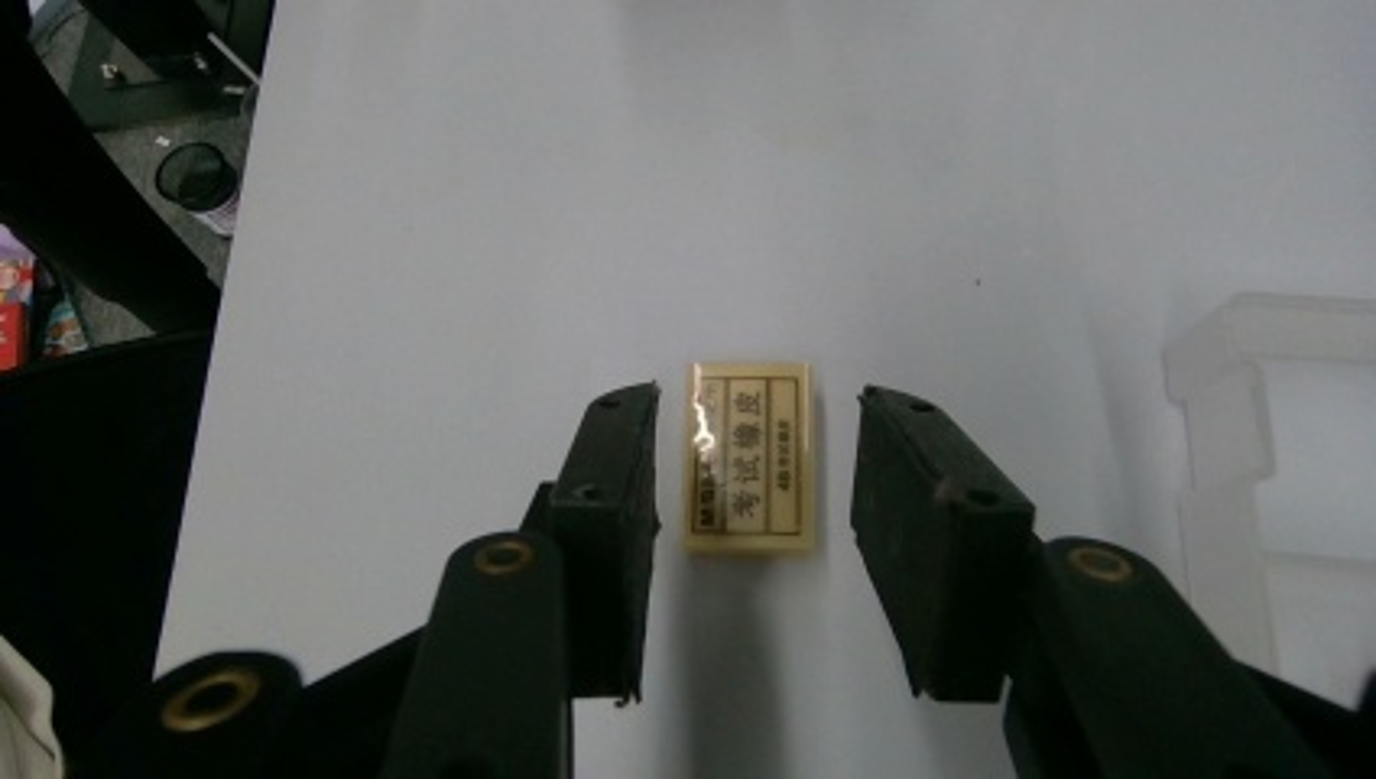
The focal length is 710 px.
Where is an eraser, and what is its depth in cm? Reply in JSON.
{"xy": [748, 456], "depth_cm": 12.1}
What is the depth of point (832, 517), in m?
0.129
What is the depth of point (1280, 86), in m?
0.150
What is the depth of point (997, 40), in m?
0.160
